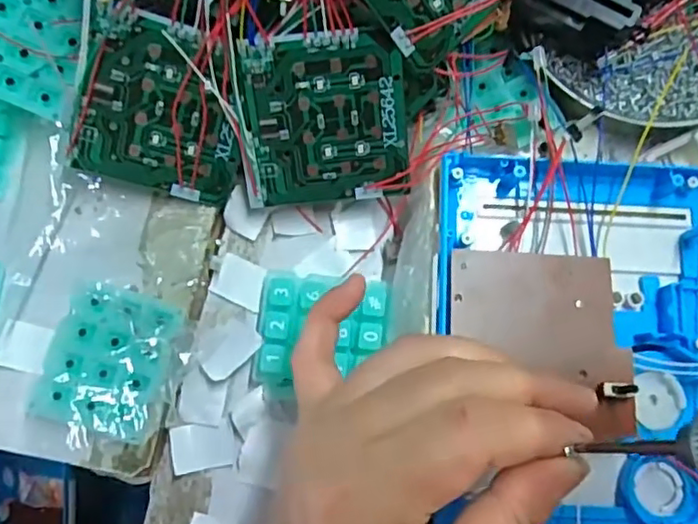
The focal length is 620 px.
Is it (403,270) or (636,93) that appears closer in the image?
(403,270)

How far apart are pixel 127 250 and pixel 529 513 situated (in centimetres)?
20.3

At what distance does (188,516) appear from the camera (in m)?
0.272

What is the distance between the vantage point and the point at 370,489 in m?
0.163

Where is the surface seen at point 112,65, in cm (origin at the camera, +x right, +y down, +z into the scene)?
(-9.6, -8.0, 25.3)

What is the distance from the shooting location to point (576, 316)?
252mm

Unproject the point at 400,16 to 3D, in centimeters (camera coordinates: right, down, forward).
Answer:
(2.1, -9.8, 24.7)

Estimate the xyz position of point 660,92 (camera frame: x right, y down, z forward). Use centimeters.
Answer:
(15.3, -8.3, 30.0)

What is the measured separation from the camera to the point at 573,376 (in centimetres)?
24.4

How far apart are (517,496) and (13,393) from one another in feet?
0.714

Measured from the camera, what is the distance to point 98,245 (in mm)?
285

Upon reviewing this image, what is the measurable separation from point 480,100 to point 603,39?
62mm

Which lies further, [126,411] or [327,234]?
[327,234]

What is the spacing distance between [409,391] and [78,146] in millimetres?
178

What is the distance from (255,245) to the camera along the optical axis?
0.975 feet

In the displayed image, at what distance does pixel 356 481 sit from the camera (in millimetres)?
165

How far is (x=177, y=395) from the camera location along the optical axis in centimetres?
27.9

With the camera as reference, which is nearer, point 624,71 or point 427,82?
point 427,82

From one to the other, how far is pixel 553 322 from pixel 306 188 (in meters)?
0.122

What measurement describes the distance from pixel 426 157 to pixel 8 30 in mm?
191

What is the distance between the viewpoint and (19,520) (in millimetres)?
639
